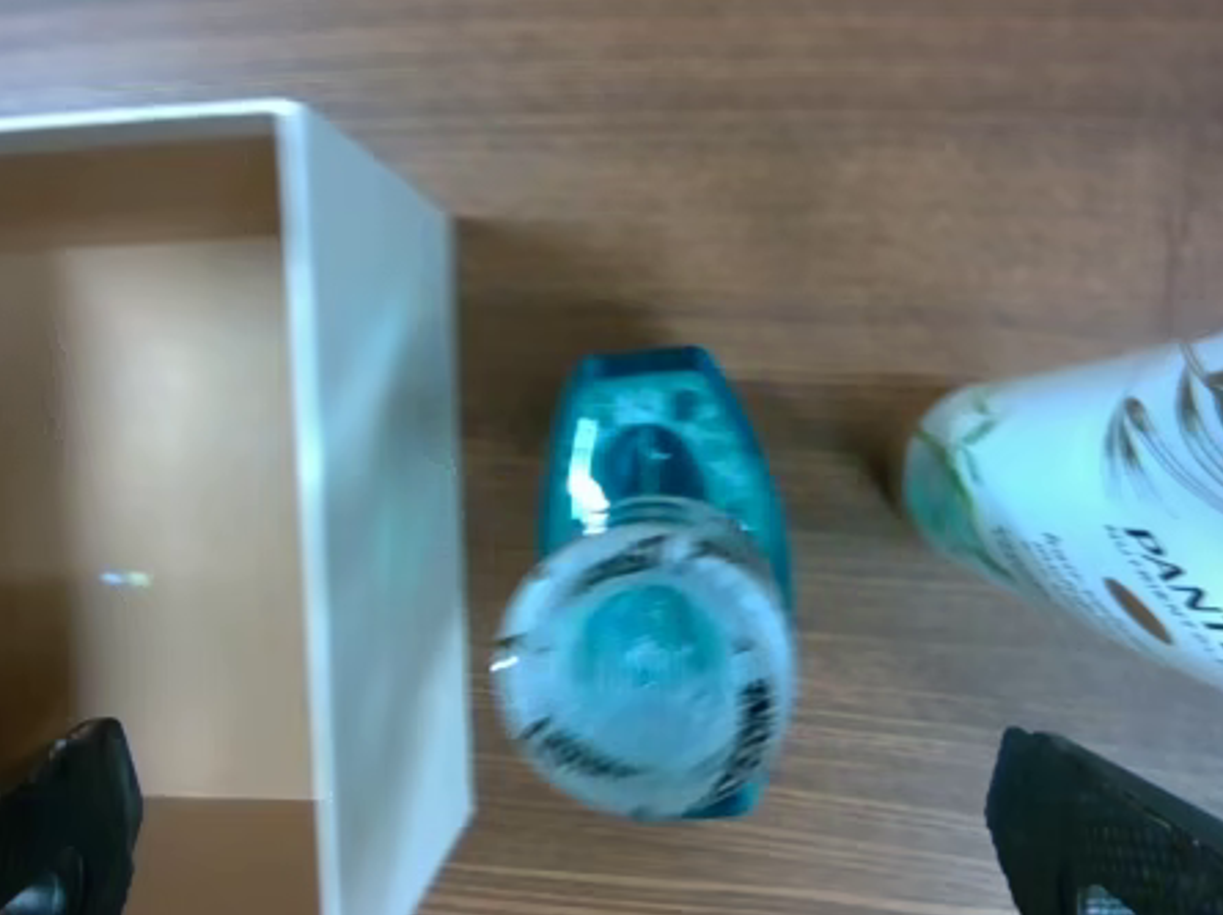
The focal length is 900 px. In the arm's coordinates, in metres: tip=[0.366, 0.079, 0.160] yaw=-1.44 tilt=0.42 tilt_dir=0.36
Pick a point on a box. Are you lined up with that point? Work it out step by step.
Box: at (89, 430)
Where the gripper would land: (646, 546)
Error right in the image ≈ -0.180 m
Error up in the image ≈ 0.034 m
Image right, in the arm's axes = (cos(yaw), sin(yaw)) = (cos(-1.44), sin(-1.44)) = (0.130, -0.991)
Image up, in the arm's axes = (-sin(yaw), cos(yaw)) = (0.991, 0.130)
Move = error right · image right + error up · image up = -0.180 · (0.130, -0.991) + 0.034 · (0.991, 0.130) = (0.010, 0.183) m
Goal = tip + move = (0.366, 0.079) + (0.010, 0.183) = (0.376, 0.262) m
Distance to move = √(0.010² + 0.183²) = 0.183 m
Lined up (within 0.02 m)? 0.183 ≥ 0.02, so no
